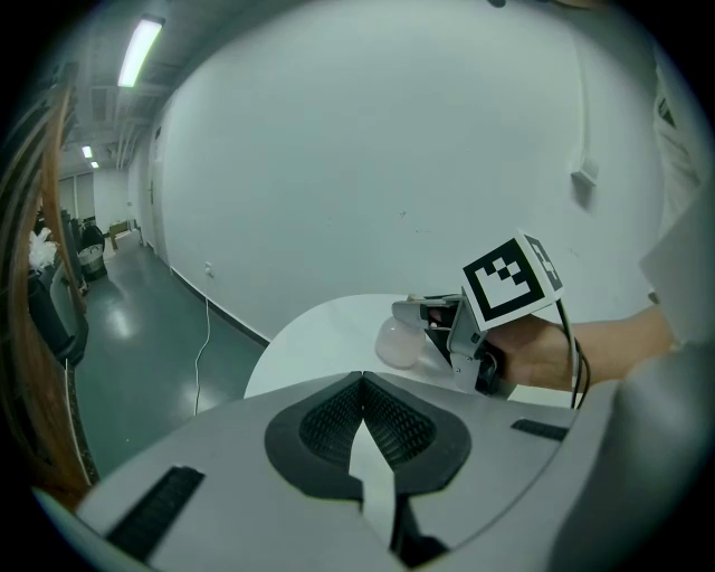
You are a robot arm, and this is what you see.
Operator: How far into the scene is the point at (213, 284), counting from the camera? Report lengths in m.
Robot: 1.124 meters.
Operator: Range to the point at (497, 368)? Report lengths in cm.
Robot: 13.3 centimeters.
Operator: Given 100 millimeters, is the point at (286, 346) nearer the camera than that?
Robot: Nope.
